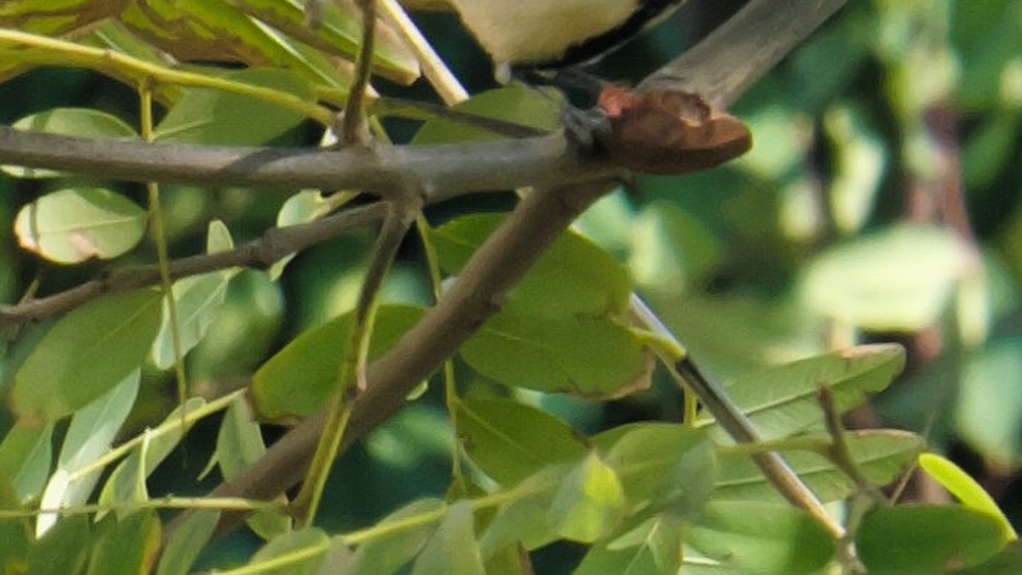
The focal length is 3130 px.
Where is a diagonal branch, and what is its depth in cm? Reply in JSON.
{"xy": [778, 6], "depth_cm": 77.1}
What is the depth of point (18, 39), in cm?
73.2
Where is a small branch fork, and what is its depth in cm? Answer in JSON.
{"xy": [176, 272], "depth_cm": 75.2}
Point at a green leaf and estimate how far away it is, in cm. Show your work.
Pixel: (824, 474)
Edges: (715, 489), (921, 450)
Apparent span = √((921 − 715)² + (489 − 450)²) = 210 px
Actual span ≈ 5.0 cm
Depth = focal length × actual span / apparent span = 3130 × 5.0 / 210 = 74.5 cm
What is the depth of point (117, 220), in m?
0.821
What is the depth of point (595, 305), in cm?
76.0
